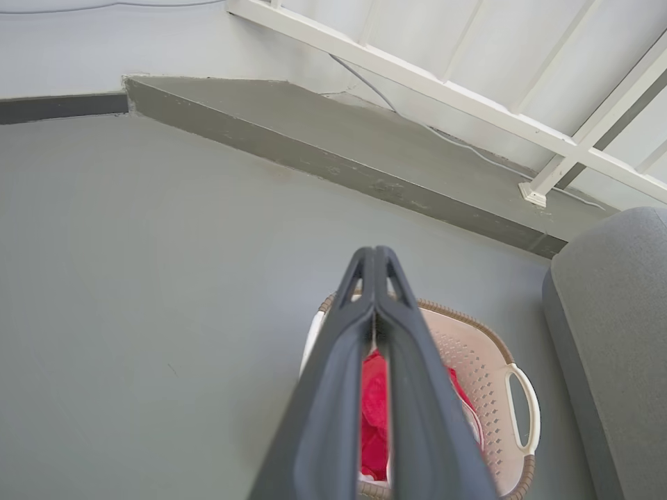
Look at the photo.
Give me the direct distance from point (64, 256) to the basket near (487, 362). I need it in mm.

622 mm

How far is point (622, 37) located from point (568, 212) in mm?

449 mm

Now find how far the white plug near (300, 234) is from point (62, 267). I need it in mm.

white plug not visible

Next, the distance between point (283, 245) and point (267, 171). I need it in mm.

199 mm

